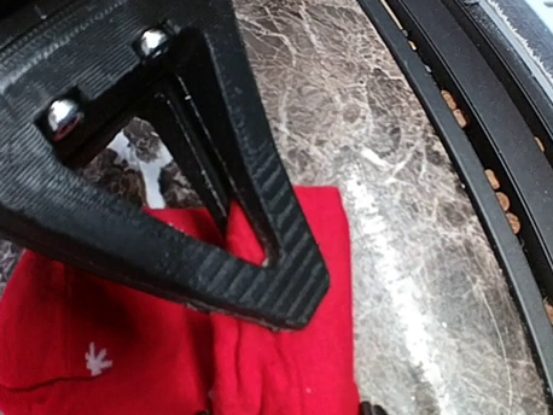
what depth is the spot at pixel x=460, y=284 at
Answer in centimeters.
11.5 centimeters
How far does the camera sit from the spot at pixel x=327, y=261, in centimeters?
9.6 centimeters
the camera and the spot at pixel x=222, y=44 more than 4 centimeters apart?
Yes
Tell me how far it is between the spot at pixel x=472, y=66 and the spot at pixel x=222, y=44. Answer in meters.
0.121 meters
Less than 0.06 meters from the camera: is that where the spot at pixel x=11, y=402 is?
No
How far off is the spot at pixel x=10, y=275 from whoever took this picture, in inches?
4.8 inches
